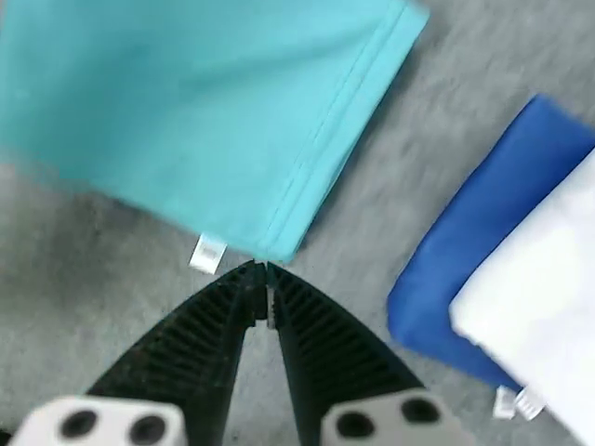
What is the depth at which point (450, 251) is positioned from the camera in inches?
9.01

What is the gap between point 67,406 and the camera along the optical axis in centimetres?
7.5

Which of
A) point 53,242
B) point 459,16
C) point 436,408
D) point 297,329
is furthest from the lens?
point 53,242

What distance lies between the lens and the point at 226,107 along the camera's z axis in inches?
8.50

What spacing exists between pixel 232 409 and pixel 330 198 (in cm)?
15.5

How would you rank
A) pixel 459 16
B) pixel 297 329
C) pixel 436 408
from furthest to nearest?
pixel 459 16, pixel 297 329, pixel 436 408

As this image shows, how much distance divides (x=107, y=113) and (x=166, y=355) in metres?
0.157

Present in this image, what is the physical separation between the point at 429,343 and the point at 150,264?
16.4 centimetres

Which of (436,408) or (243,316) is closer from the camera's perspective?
(436,408)

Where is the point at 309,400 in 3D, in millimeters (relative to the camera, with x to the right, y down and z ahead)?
(3, 36, 83)

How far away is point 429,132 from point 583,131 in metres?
0.075

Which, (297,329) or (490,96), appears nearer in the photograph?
(297,329)

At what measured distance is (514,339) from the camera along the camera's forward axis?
0.205 metres

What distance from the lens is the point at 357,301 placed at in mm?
253

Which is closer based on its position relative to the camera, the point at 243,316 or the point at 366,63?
the point at 243,316

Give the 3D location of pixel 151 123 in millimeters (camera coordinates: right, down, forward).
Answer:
(-72, -48, 216)

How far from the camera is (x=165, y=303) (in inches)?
9.96

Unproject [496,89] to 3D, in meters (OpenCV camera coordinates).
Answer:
(0.104, -0.065, 0.216)

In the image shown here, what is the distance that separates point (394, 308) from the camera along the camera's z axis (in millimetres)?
237

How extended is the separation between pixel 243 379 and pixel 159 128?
0.162m

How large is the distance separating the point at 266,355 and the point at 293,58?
0.175 m

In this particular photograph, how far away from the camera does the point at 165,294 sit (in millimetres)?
251

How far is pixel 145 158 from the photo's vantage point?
0.724 ft
